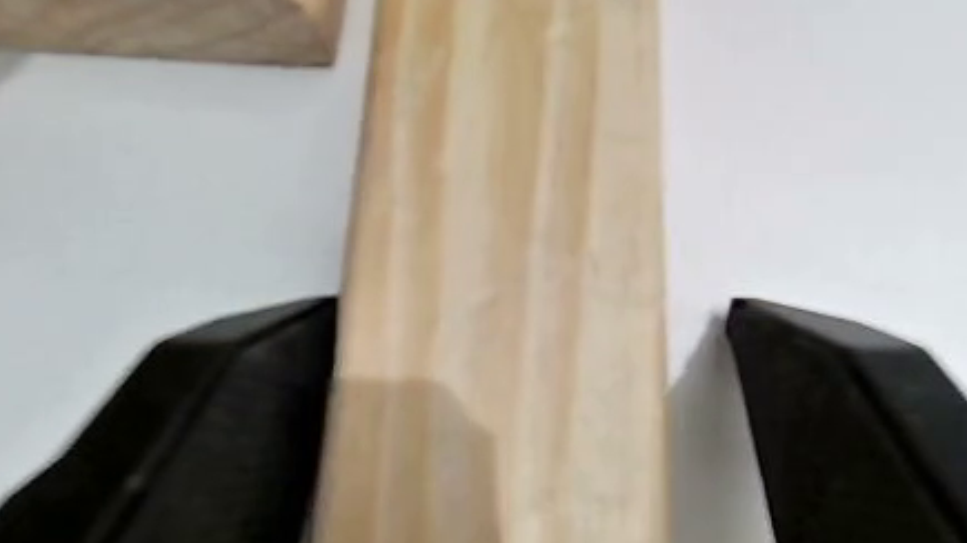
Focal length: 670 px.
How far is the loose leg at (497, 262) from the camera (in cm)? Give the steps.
Real span ≈ 3.7 cm
Edges: (345, 262), (663, 262)
Apparent span = 663 − 345 = 318 px
Distance = focal length × real span ÷ apparent span = 670 × 3.7 ÷ 318 = 7.8 cm
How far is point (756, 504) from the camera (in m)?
0.09
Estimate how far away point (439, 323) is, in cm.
7.7
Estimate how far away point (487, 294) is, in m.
0.08
